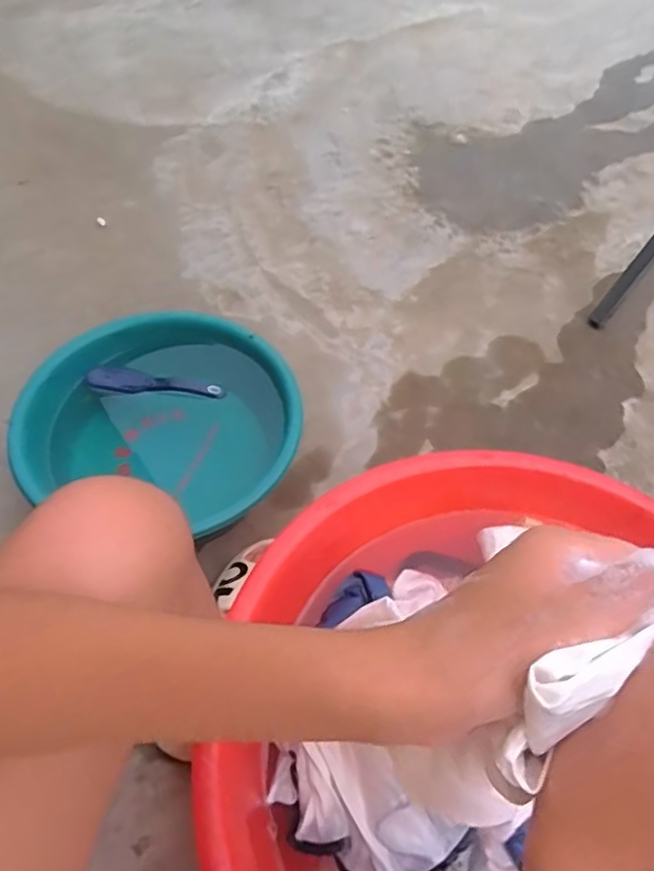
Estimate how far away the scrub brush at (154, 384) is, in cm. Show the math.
Edge pixels: (85, 380), (221, 387)
True size across the line of sight ≈ 18.7 cm
Size in the image = √((221 − 85)² + (387 − 380)²) = 136 px
Focal length ≈ 610 px
Depth = focal length × true size ÷ size in the image = 610 × 18.7 ÷ 136 = 83.9 cm
